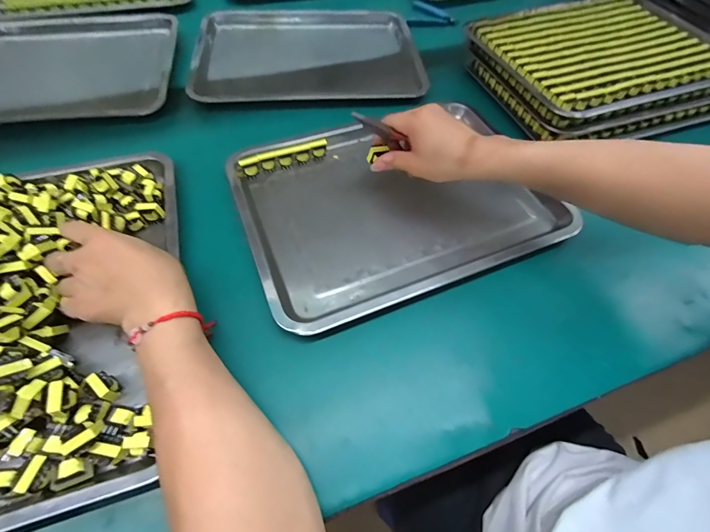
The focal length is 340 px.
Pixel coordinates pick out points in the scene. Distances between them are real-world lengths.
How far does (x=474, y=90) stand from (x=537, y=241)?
1.071ft

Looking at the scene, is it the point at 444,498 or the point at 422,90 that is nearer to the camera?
the point at 444,498

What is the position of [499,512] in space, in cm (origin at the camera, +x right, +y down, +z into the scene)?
(16.6, 28.4, 39.3)

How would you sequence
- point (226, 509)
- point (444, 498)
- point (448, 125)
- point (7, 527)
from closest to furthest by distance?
point (226, 509)
point (7, 527)
point (448, 125)
point (444, 498)

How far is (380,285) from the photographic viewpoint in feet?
1.258

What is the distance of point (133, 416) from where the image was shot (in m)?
0.287

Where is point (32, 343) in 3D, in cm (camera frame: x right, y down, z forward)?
(-29.1, 7.0, 30.8)

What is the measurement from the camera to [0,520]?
244mm

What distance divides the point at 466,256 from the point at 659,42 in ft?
1.697

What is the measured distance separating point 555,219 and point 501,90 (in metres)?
0.271

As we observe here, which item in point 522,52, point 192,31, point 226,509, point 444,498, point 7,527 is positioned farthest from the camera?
point 192,31

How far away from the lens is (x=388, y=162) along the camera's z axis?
16.35 inches

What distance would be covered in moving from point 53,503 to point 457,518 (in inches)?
16.92

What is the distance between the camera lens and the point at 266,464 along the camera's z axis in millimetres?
238

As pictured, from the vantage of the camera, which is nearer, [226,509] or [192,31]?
[226,509]

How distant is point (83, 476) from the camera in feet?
0.885

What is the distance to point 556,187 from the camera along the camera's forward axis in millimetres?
335

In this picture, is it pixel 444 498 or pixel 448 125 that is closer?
pixel 448 125

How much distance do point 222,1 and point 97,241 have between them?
65.9cm

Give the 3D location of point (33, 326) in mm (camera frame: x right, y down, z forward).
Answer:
(-293, 55, 312)

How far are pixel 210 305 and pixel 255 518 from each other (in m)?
0.212

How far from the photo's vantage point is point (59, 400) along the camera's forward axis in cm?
27.7

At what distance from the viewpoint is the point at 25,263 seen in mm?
332
